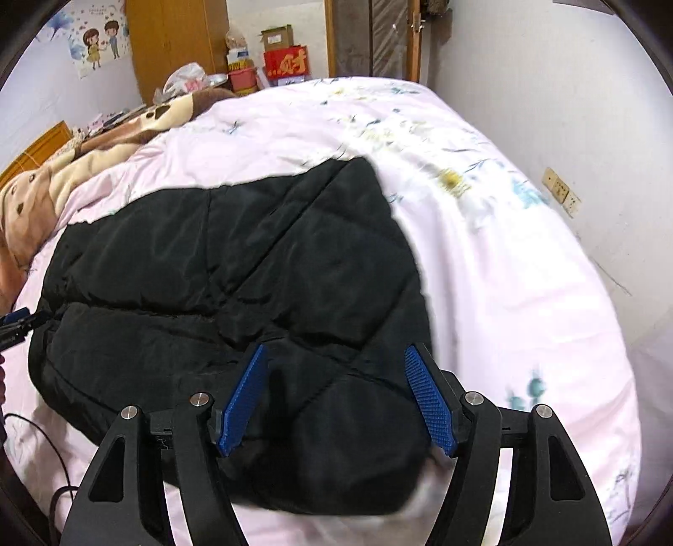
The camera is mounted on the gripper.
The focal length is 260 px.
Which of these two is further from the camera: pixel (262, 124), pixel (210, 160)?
pixel (262, 124)

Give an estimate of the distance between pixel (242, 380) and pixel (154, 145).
approx. 88.1 cm

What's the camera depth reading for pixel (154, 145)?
approx. 58.8 cm

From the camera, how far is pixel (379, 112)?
approx. 45.6 cm

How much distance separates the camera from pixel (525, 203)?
approx. 22.6 cm

